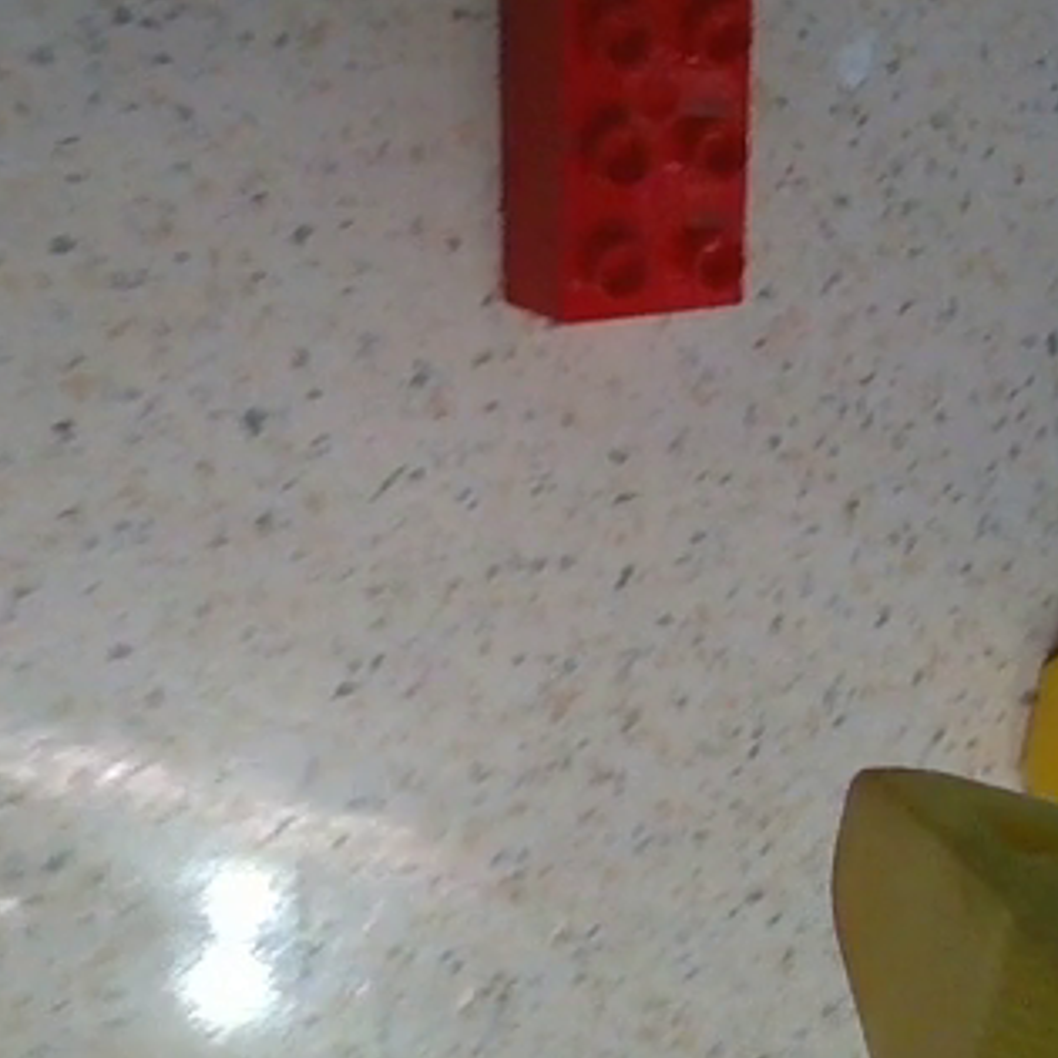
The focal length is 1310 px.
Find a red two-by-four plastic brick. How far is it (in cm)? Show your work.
Position in the image: (626, 92)
Edge pixels: (498, 92), (750, 92)
Size in the image = 750 - 498 = 252 px
Actual size ≈ 3.6 cm
Distance from the camera = focal length * actual size / size in the image = 1310 * 3.6 / 252 = 18.7 cm
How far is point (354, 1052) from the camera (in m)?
0.23
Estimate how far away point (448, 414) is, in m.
0.21
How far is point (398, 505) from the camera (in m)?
0.21
